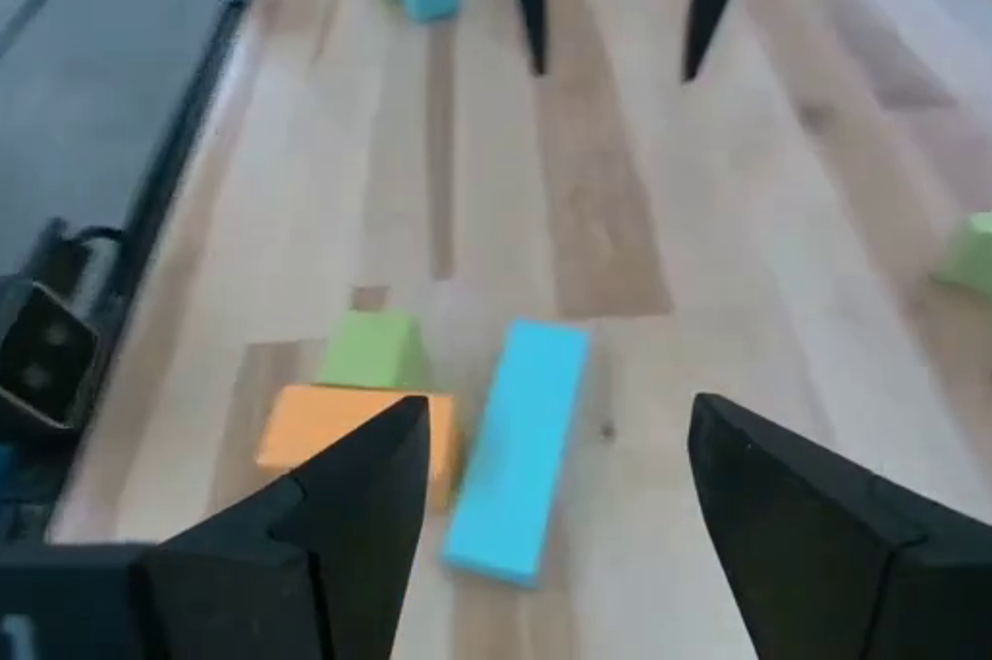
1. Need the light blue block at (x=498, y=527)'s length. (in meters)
0.090 m.
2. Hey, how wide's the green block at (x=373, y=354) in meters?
0.034 m.
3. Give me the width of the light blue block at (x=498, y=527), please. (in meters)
0.030 m.
